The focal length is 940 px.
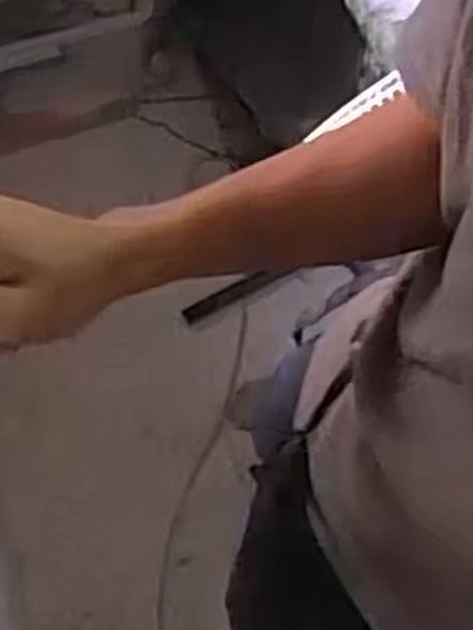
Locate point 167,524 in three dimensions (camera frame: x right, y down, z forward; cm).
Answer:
(-10.7, 30.8, 149.2)

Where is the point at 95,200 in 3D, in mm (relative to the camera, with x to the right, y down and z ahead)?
(-257, -209, 1696)

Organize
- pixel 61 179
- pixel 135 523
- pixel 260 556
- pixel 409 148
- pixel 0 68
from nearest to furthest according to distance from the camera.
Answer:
1. pixel 409 148
2. pixel 260 556
3. pixel 0 68
4. pixel 135 523
5. pixel 61 179

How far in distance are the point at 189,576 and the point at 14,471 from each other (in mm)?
305

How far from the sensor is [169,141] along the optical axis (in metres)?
1.634

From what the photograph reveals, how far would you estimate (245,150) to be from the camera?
1.679 m

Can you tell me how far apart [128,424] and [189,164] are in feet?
1.547

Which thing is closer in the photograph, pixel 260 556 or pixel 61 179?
pixel 260 556

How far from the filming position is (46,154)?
1.581 metres

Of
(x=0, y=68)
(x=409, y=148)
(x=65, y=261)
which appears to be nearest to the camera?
(x=65, y=261)

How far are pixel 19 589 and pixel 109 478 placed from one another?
19.6 centimetres

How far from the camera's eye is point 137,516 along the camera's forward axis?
1.479 m

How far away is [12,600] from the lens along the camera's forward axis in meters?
1.383

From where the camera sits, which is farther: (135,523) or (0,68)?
(135,523)

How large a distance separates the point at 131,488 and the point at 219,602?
0.205 meters

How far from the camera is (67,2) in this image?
51.75 inches

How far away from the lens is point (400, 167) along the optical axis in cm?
48.6

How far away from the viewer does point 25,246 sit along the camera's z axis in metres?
0.404

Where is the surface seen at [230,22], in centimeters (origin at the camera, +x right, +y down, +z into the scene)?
(-0.9, -54.6, 170.3)

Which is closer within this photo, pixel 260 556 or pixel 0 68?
pixel 260 556

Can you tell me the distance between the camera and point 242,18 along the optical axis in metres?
1.712

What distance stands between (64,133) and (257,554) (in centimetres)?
106.8

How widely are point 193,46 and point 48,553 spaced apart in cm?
90.5
